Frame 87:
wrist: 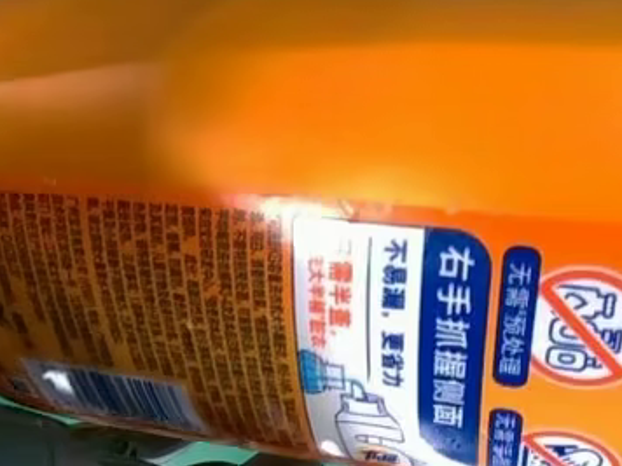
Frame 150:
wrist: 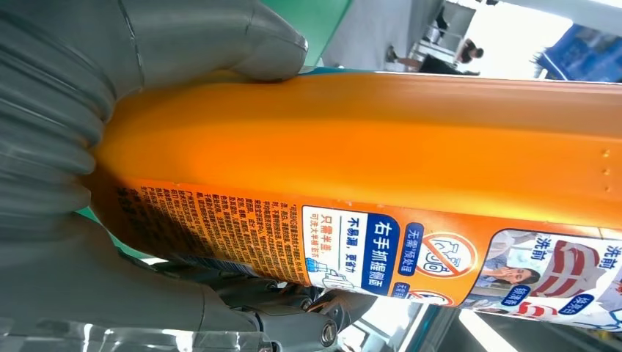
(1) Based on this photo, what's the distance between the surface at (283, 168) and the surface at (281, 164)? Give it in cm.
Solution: About 0.1 centimetres
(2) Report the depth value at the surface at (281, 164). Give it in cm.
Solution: About 8.3 centimetres
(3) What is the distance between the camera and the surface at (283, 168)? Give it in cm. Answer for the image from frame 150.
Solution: About 8.3 centimetres
